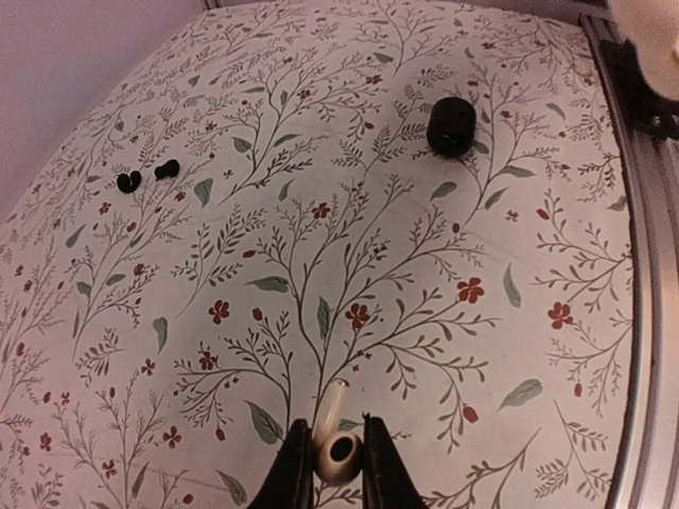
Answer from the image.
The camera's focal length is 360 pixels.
Which object, the point at x=593, y=349 or the point at x=430, y=216, has more distance to the camera?
[1] the point at x=430, y=216
[2] the point at x=593, y=349
1
The point at x=430, y=216 to the point at x=211, y=91, how far?
[1] 22cm
[2] 45cm
[3] 32cm
[4] 16cm
3
From this vantage point, how far off is the point at x=368, y=84?
[1] 35cm
[2] 76cm
1
The point at x=211, y=91 or the point at x=599, y=258, farther from camera?
[1] the point at x=599, y=258
[2] the point at x=211, y=91
2
Next: depth of the point at x=596, y=138 minus depth of the point at x=506, y=401.
[1] 5cm
[2] 3cm
[3] 9cm
[4] 16cm
3
What is the Euclidean distance between the point at x=506, y=401 and the point at x=596, y=138?
[1] 55cm
[2] 18cm
[3] 38cm
[4] 26cm
4
